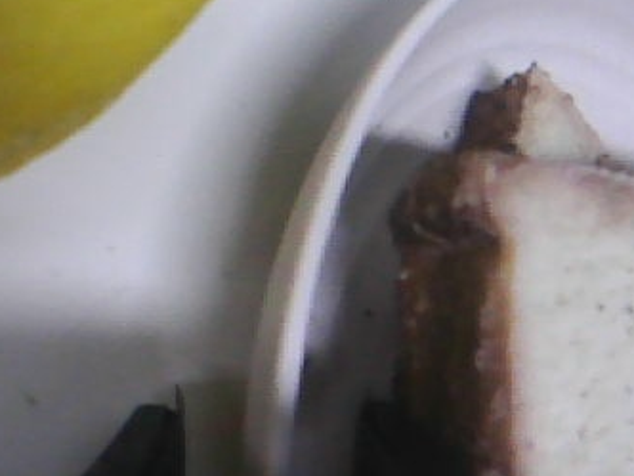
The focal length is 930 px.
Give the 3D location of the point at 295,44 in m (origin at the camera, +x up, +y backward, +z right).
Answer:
(0.034, -0.164, -0.004)

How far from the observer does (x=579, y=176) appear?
0.444ft

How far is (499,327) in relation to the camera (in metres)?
0.126

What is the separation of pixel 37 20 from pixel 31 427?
0.226 feet

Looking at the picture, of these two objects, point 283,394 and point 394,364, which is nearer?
point 283,394

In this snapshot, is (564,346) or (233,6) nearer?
(564,346)

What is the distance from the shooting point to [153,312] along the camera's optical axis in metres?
0.137

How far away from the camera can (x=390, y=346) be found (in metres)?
0.152

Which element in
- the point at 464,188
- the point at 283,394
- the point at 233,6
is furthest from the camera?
the point at 233,6

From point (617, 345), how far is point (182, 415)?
0.061 m

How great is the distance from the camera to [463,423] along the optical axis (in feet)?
0.421

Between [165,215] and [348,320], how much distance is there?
1.30 inches

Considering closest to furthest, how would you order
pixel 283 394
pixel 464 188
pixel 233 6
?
pixel 283 394 < pixel 464 188 < pixel 233 6

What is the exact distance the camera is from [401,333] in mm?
148

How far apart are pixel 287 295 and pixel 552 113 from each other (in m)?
0.071

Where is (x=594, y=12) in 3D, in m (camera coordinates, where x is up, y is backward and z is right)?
(0.044, -0.187, 0.054)

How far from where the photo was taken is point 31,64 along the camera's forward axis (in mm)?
71

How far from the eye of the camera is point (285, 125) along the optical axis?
0.525 feet

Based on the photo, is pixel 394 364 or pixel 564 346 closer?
pixel 564 346

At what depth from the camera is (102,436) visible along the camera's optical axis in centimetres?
12.8

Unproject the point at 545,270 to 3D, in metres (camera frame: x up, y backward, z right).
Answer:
(-0.004, -0.130, 0.031)
